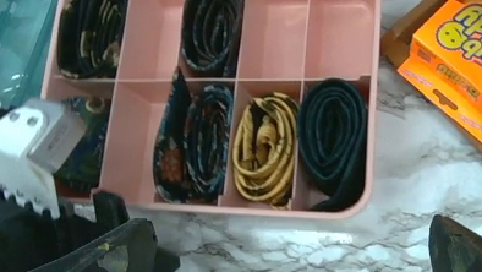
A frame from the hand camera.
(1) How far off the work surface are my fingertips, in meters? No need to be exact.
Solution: To bring its tips level with the work surface, the hand must descend 0.30 m.
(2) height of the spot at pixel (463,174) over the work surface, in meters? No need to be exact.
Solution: Measured up from the work surface, the spot at pixel (463,174) is at 0.00 m.
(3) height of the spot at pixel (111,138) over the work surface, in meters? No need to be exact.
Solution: Measured up from the work surface, the spot at pixel (111,138) is at 0.06 m.
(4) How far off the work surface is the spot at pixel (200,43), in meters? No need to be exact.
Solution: Relative to the work surface, the height of the spot at pixel (200,43) is 0.07 m.
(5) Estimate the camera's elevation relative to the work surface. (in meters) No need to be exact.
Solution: The camera is 0.45 m above the work surface.
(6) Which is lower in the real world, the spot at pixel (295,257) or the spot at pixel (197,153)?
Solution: The one that's lower is the spot at pixel (295,257).
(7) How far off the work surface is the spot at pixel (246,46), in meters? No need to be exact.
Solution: The spot at pixel (246,46) is 0.06 m above the work surface.
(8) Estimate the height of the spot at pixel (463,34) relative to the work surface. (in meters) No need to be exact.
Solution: The spot at pixel (463,34) is 0.06 m above the work surface.
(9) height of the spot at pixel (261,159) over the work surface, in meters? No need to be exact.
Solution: Relative to the work surface, the height of the spot at pixel (261,159) is 0.06 m.
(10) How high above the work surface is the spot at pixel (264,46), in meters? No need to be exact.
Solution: Measured up from the work surface, the spot at pixel (264,46) is at 0.02 m.
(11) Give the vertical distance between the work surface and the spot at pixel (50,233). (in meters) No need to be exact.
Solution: Relative to the work surface, the height of the spot at pixel (50,233) is 0.15 m.
